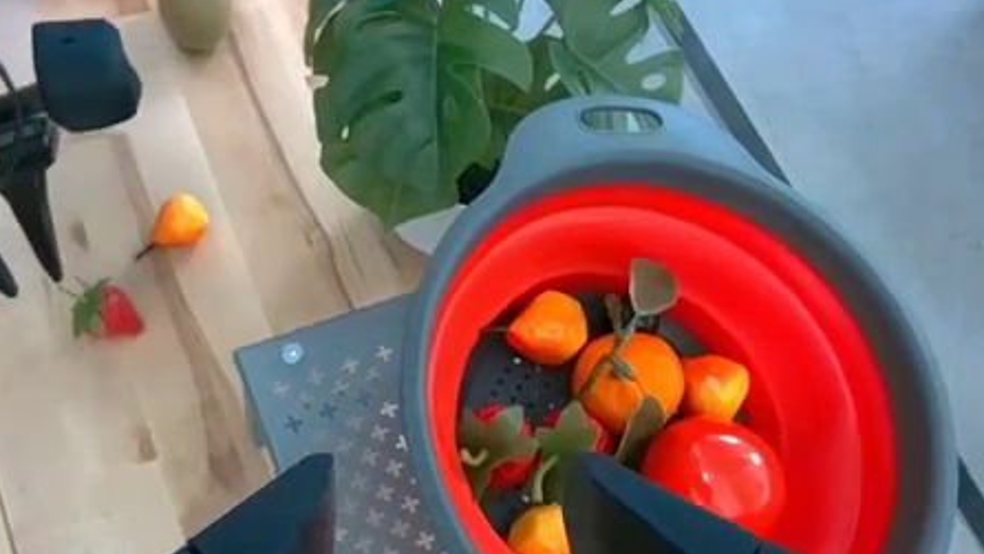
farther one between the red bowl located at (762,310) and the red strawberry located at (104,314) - The red strawberry
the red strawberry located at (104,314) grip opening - 3.7 centimeters
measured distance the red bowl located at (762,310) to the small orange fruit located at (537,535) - 13.7 centimeters
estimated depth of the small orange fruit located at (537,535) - 26.7 centimeters
